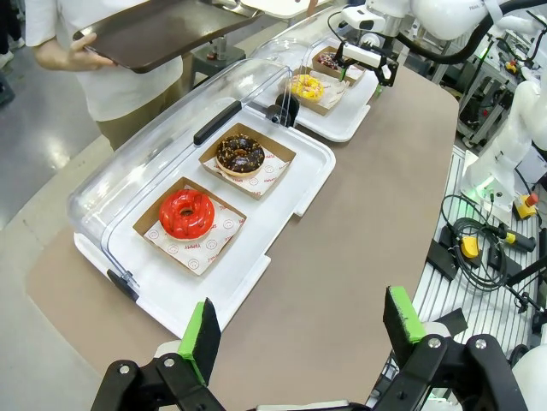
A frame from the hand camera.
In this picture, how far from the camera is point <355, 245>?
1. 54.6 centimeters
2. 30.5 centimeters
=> 1
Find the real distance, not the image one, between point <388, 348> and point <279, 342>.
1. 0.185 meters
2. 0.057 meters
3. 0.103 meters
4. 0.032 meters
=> 1
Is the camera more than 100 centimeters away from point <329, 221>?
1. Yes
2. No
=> 2
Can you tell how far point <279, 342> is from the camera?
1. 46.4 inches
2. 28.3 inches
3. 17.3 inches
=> 3
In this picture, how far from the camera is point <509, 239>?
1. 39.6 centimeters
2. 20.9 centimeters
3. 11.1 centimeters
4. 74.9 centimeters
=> 4
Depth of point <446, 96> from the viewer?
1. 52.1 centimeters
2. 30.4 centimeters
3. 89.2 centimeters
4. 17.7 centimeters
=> 3
